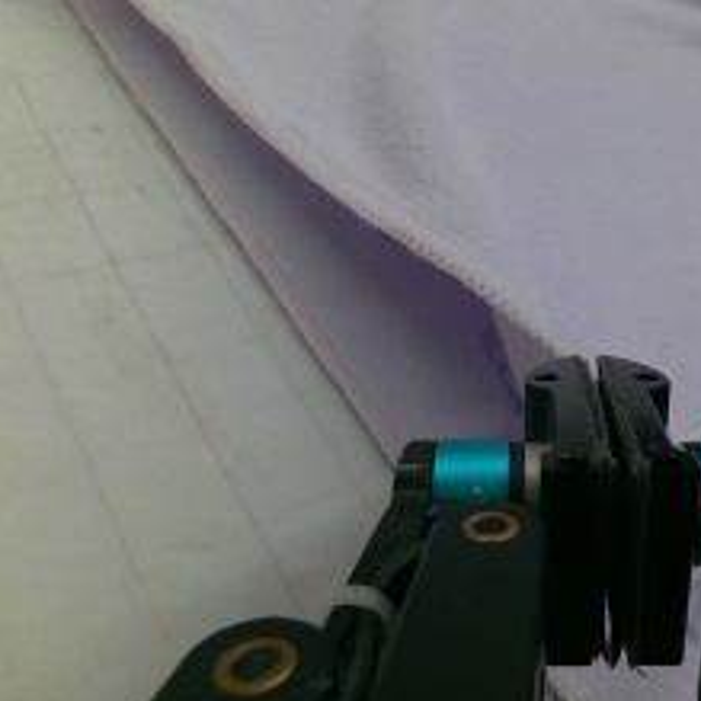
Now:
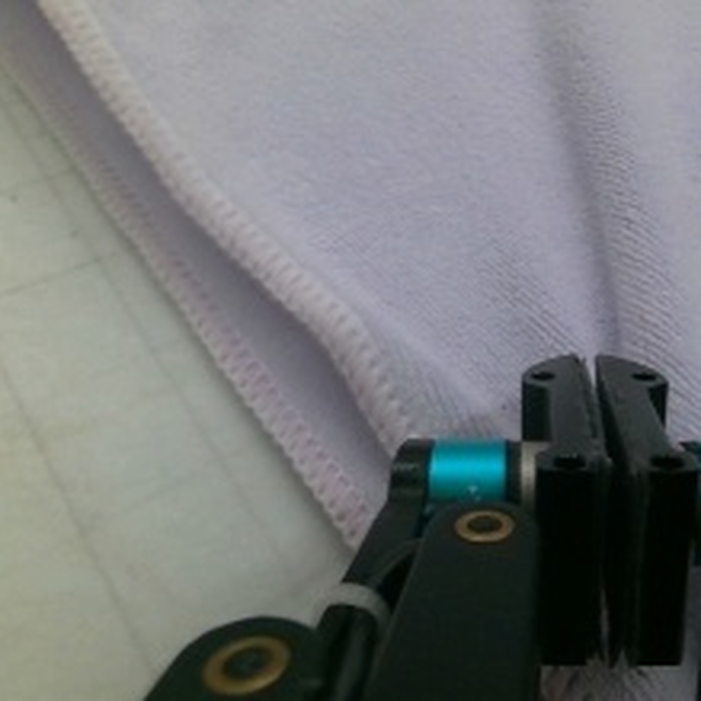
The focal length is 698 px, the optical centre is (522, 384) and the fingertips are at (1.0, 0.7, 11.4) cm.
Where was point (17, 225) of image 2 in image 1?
[145, 211]
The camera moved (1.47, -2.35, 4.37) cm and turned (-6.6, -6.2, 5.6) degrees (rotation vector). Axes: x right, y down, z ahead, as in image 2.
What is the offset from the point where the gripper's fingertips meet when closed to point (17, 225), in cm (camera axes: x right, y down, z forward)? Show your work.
Match in image 1: (145, 211)
Lens distortion: small
Corrected for the turn = (145, 211) rotated by (6.6, 6.2, -5.6) degrees = (209, 168)
Shift in x = 209 - 17 = 192 px
Pixels from centre = 209 - 522 = -313 px
Depth = (focal length · move right - pixels from centre · move ahead) / shift = (698 · 1.47 - (-313) · 4.37) / 192 = (1026.06 - (-1367.81)) / 192 = 2393.87 / 192 = 12.5 cm
Right of the camera ≈ -9.2 cm
Down from the camera ≈ -2.9 cm
From the fingertips = (right, down, depth) - fingertips = (-9.2, -2.9, 12.5) - (1.0, 0.7, 11.4) = (-10.2, -3.6, 1.1) cm
Between the fingers? no
